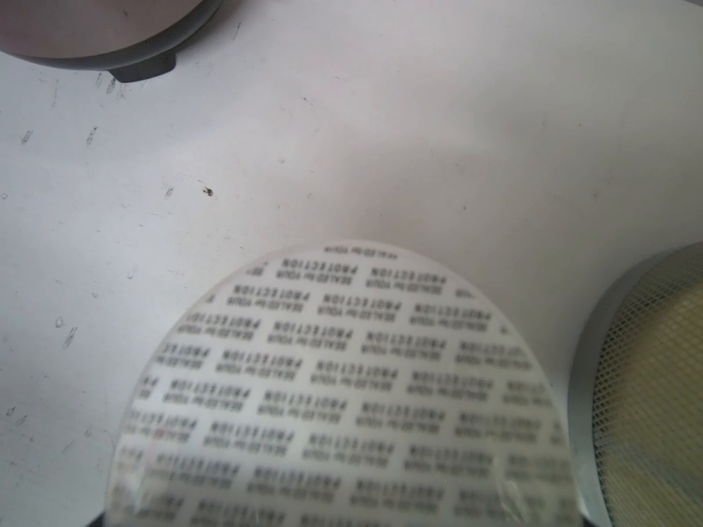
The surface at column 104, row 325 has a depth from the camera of 16.8 cm.
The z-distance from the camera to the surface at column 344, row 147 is 19.5 cm.
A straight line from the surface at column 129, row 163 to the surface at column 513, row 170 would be 25.0 cm long.
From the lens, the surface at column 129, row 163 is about 18.3 cm away.
